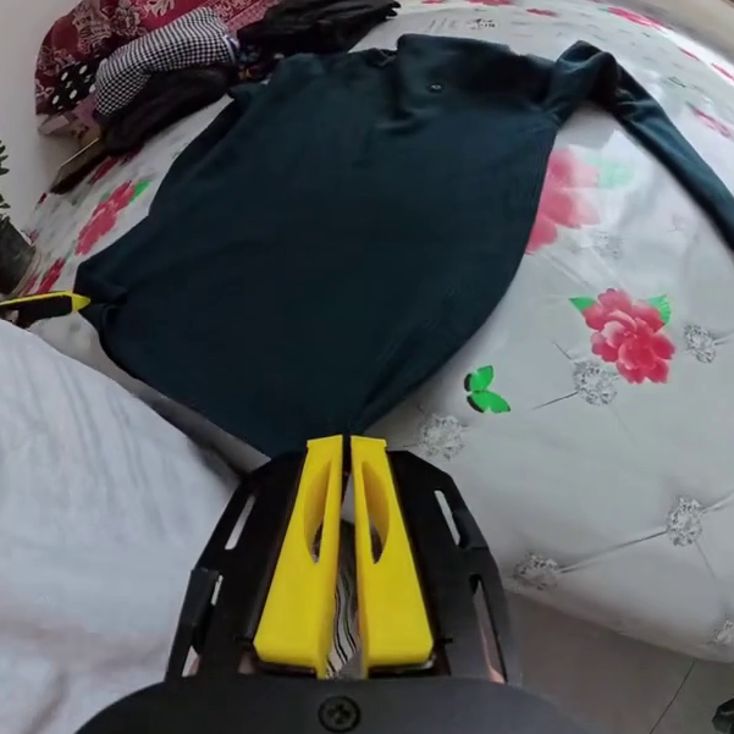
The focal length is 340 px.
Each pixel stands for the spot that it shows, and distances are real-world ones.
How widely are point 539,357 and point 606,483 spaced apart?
11.3cm

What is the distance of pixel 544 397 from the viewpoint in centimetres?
25.8

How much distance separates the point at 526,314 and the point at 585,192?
0.639ft

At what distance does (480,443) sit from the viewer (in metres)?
0.26

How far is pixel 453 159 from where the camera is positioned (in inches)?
14.77

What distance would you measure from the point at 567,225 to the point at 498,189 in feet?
0.26

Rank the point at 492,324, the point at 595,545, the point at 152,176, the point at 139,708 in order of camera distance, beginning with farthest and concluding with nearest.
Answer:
the point at 152,176 → the point at 492,324 → the point at 595,545 → the point at 139,708

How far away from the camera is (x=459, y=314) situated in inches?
11.80

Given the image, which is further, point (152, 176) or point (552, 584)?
point (152, 176)

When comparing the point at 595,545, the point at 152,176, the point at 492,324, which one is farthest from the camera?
the point at 152,176

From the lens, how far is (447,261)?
0.32 meters

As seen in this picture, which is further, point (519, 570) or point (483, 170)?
point (483, 170)

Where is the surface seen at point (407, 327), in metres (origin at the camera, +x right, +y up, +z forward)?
(0.035, 0.034, 0.299)

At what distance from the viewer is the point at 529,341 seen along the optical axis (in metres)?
0.28

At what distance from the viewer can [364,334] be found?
0.979 ft

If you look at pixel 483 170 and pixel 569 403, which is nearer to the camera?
pixel 569 403

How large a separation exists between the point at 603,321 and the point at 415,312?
0.17m

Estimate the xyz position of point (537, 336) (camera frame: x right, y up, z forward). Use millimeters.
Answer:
(146, 31, 280)

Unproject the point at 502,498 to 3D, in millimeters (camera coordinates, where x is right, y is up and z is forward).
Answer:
(106, -95, 238)

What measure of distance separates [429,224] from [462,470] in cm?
23.9

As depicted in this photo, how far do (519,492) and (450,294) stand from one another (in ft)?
0.58

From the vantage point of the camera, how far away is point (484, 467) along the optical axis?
0.25m

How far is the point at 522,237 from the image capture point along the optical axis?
0.32 meters
